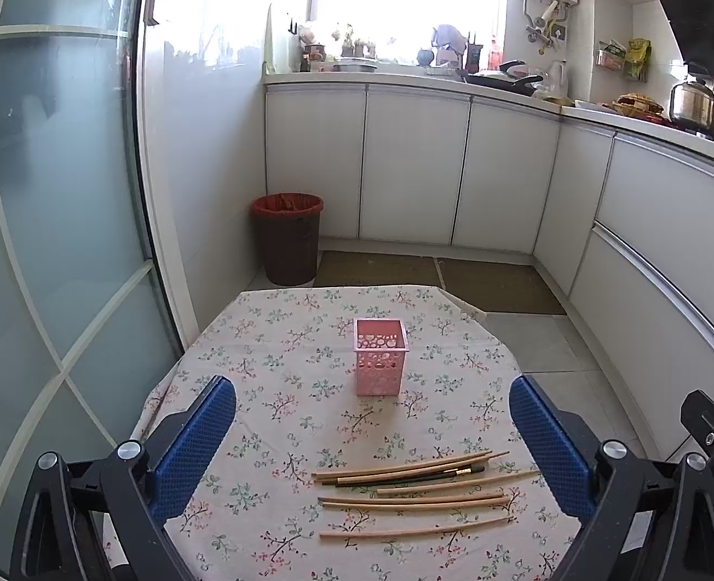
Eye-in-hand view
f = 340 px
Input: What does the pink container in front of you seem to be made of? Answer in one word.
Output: Plastic
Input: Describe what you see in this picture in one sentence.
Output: In a kitchen with pale cabinets, my two blue-padded gripper fingers are over a floral-covered table that holds a pink perforated container and a group of thin sticks.
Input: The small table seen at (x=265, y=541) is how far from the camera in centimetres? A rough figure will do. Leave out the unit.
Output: 30
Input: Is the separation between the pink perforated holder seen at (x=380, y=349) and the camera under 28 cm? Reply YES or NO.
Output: NO
